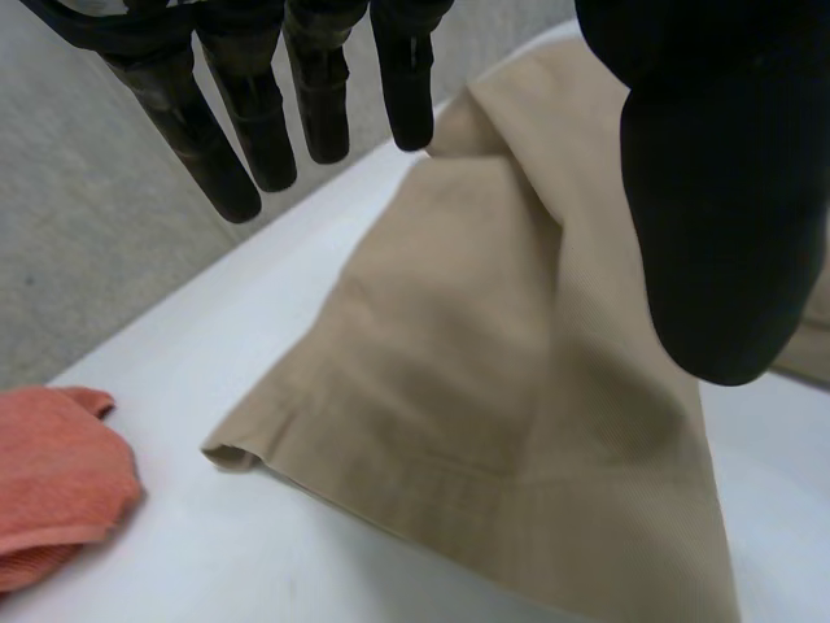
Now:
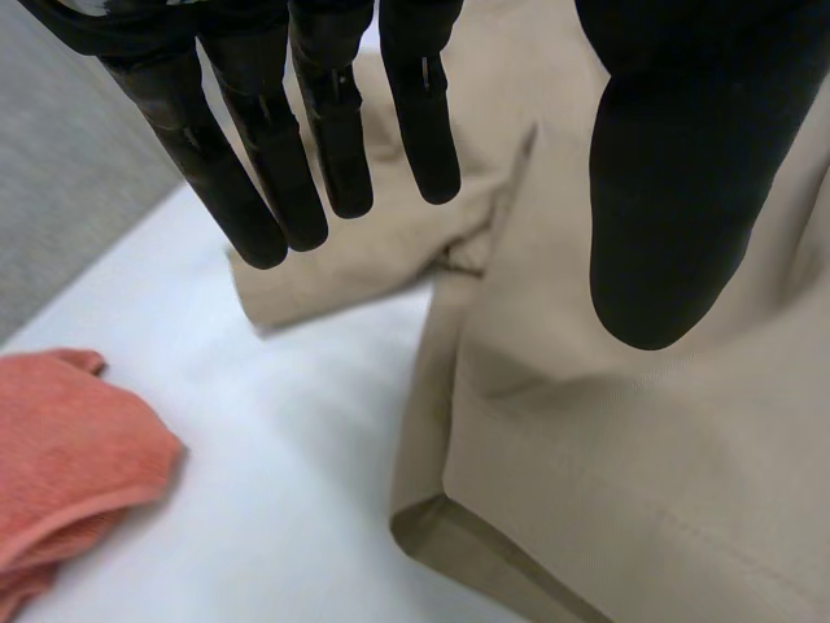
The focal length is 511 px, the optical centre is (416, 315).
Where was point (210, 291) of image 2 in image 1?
[218, 346]
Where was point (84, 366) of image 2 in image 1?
[92, 406]
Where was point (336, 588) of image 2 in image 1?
out of view
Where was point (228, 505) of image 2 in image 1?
[158, 556]
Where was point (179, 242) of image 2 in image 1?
[211, 300]
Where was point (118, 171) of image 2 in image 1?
[175, 234]
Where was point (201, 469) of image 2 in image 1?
[150, 516]
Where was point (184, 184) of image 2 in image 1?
[233, 250]
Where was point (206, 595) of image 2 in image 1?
out of view
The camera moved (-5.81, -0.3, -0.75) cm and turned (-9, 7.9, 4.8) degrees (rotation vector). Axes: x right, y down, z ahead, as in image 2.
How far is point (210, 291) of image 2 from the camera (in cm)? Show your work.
Match in image 1: (218, 346)
Lens distortion: small
Without the rotation = (218, 346) rotated by (9, -7.9, -4.8) degrees = (132, 286)
Shift in x = 132 - 210 = -78 px
Pixels from centre = 132 - 416 = -284 px
Depth = (focal length × move right - pixels from centre × move ahead) / shift = (511 × (-5.81) - (-284) × (-0.75)) / (-78) = (-2968.91 - 213) / (-78) = -3181.91 / (-78) = 40.8 cm
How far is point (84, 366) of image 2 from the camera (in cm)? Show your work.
Match in image 1: (92, 406)
Lens distortion: small
Without the rotation = (92, 406) rotated by (9, -7.9, -4.8) degrees = (-2, 362)
Shift in x = -2 - 84 = -86 px
Pixels from centre = -2 - 416 = -418 px
Depth = (focal length × move right - pixels from centre × move ahead) / shift = (511 × (-5.81) - (-418) × (-0.75)) / (-86) = (-2968.91 - 313.5) / (-86) = -3282.41 / (-86) = 38.2 cm
